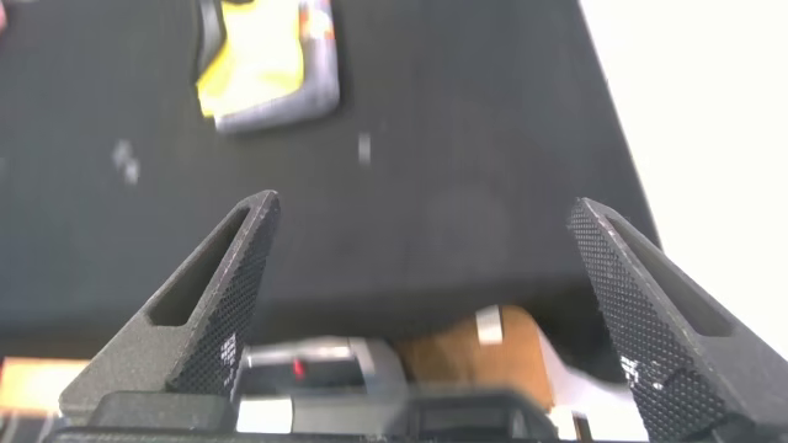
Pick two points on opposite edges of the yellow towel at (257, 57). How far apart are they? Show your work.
Real size ≈ 9.7 cm
Edges: (214, 59), (302, 55)
Apparent size = √((302 - 214)² + (59 - 55)²) = 88 px
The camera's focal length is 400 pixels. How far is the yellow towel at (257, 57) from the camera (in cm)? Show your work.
Depth = focal length · real size / apparent size = 400 · 9.7 / 88 = 44.1 cm
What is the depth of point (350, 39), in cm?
55.4
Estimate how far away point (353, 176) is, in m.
0.471
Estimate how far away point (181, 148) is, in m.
0.530
